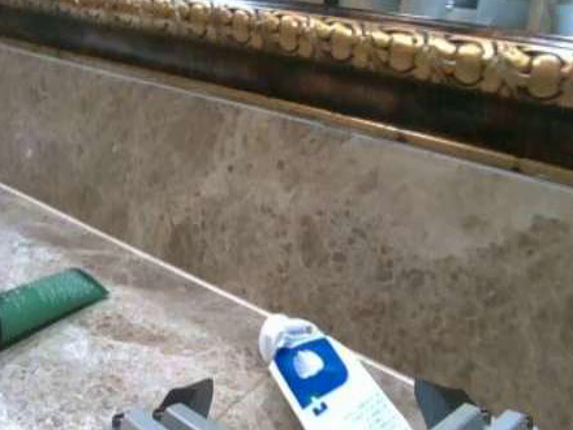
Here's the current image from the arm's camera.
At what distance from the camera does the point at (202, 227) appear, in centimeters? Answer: The depth is 37.3 cm.
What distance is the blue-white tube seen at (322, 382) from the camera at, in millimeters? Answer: Estimated at 239 mm.
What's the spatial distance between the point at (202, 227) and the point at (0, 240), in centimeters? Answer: I'd say 20.0 cm.
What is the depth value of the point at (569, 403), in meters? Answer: Somewhere near 0.252 m.
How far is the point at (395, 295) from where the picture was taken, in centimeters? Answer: Maybe 29.6 cm.
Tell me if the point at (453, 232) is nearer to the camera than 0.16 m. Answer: no
